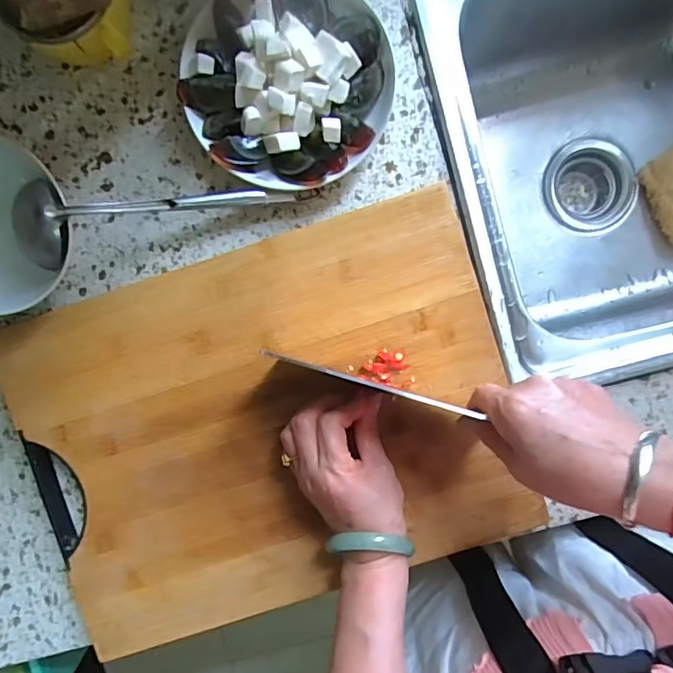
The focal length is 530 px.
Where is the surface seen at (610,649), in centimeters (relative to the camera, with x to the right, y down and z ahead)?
(17.4, 19.9, 32.2)

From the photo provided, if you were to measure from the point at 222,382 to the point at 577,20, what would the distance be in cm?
55.5

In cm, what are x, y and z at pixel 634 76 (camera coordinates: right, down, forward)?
(35.6, -30.9, 64.5)

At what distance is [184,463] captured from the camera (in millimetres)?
437

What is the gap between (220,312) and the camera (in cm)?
43.4

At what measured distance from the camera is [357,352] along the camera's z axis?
0.430 metres

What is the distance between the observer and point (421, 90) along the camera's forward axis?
45.5 centimetres

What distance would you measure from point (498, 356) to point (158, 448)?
11.39 inches

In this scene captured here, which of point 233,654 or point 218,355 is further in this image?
point 233,654

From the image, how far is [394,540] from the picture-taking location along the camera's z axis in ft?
1.252

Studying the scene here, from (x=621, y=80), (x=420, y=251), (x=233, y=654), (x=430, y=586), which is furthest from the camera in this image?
(x=233, y=654)

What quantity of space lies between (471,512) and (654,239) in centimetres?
44.6

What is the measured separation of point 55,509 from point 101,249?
0.225 meters

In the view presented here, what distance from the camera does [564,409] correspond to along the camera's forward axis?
12.23 inches

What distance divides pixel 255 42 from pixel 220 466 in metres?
0.331

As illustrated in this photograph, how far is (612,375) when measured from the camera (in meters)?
0.434

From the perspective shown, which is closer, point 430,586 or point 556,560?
point 556,560

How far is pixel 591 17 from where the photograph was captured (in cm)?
60.4

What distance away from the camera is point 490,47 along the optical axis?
61.0 centimetres

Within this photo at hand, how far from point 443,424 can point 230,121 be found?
0.297 m

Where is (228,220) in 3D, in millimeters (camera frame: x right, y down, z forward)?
(-92, -98, 463)

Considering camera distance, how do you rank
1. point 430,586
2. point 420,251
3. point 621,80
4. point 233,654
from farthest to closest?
point 233,654 → point 621,80 → point 430,586 → point 420,251
